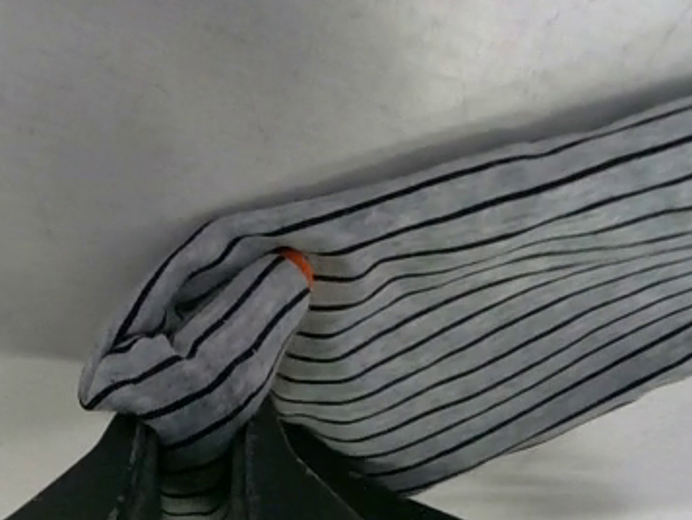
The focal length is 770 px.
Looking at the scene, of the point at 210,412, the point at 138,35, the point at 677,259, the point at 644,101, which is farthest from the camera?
the point at 677,259

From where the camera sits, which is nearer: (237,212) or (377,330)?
(237,212)

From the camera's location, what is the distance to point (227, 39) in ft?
0.352

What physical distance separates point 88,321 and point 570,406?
126 mm

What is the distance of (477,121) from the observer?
137mm

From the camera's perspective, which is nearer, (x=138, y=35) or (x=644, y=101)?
(x=138, y=35)

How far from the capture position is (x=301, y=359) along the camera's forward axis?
0.158m

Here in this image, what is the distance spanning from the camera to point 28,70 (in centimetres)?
9.8

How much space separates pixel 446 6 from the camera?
117 millimetres

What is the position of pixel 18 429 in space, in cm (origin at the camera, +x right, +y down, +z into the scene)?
(-7.1, 3.7, 15.6)

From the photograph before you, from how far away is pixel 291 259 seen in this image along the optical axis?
0.442ft

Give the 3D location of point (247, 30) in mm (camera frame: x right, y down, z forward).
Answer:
(-14, -32, 107)

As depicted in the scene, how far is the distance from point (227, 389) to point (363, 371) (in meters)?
0.045

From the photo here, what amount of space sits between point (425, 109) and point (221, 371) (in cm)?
5.5

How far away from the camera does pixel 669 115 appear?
0.488 ft

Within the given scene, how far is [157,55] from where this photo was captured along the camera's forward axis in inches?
4.12

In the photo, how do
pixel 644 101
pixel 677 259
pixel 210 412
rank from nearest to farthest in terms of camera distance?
pixel 210 412 → pixel 644 101 → pixel 677 259

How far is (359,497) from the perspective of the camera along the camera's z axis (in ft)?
0.474

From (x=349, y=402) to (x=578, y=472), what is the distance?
0.518ft

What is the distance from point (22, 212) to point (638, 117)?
0.359 feet

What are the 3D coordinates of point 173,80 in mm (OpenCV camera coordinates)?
(-25, -26, 108)

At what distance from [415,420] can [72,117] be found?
0.367 ft

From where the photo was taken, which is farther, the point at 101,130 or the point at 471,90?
the point at 471,90
